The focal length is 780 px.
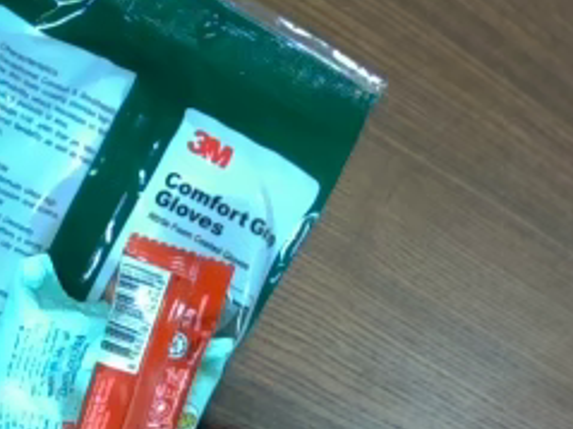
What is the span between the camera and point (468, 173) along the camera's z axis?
0.333m

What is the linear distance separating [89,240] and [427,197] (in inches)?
5.56

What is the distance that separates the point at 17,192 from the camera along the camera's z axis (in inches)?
9.29

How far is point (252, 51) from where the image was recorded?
10.67 inches

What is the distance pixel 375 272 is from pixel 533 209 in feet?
0.253

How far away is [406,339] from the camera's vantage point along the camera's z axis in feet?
1.075

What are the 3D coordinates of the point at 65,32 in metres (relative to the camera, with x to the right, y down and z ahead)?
(-0.070, -0.058, 0.240)

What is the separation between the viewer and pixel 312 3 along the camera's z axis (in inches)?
11.62

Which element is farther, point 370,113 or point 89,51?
point 370,113

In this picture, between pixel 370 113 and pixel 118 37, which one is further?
pixel 370 113

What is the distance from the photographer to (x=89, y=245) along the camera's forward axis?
250mm

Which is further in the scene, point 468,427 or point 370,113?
point 468,427

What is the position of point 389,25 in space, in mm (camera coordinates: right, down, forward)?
(37, -71, 311)

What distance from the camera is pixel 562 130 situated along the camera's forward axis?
1.154 ft

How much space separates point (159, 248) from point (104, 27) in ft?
0.246

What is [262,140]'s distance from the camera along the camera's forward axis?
27.2 centimetres

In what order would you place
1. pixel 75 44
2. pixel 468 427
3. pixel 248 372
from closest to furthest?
1. pixel 75 44
2. pixel 248 372
3. pixel 468 427

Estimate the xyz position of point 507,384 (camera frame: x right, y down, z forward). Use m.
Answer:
(0.090, 0.073, 0.353)

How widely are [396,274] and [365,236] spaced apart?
22 millimetres

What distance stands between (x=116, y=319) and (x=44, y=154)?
0.059 m

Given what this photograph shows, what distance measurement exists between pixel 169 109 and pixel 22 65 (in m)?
0.050

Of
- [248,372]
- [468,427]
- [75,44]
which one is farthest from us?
[468,427]

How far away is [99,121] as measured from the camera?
0.807 ft
